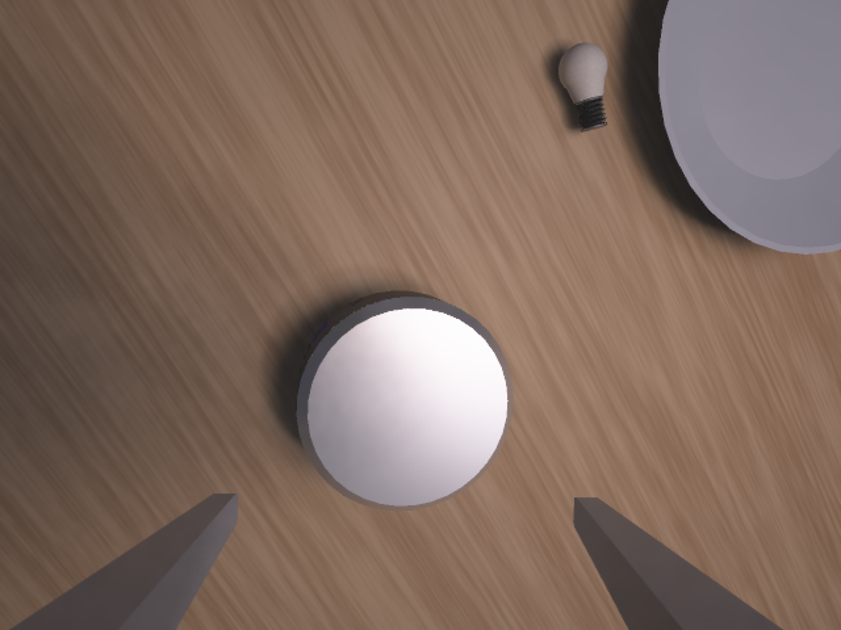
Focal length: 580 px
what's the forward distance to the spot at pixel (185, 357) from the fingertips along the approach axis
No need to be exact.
The axial distance from the jaws to the spot at pixel (185, 357) is 11 centimetres.
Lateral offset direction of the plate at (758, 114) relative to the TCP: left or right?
To grasp the plate at (758, 114), the jaws have to slide right.
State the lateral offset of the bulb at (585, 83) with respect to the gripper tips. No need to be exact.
The side-to-side move that centers the gripper on the bulb at (585, 83) is 7 centimetres to the right.
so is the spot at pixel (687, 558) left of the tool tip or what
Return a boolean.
false
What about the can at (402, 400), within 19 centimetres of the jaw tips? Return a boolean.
true
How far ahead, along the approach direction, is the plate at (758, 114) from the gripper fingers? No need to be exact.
The along-axis distance from the fingertips to the plate at (758, 114) works out to 15 centimetres.
